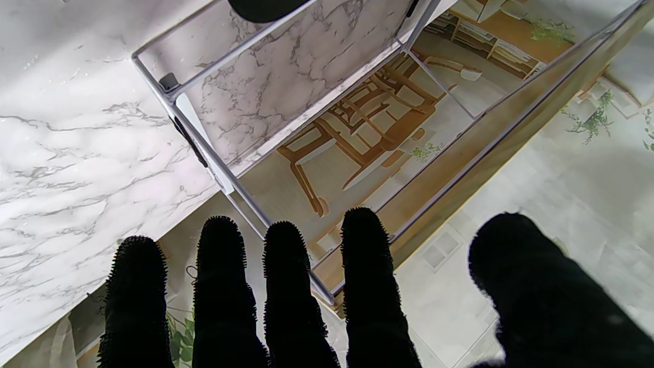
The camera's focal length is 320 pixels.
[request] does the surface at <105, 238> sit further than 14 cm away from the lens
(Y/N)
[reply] Y
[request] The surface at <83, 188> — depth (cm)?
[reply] 23.3
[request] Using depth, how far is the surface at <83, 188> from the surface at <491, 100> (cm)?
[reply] 89.7
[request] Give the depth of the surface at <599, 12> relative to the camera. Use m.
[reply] 1.043
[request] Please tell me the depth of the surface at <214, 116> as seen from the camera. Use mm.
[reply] 295
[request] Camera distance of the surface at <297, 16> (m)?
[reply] 0.266
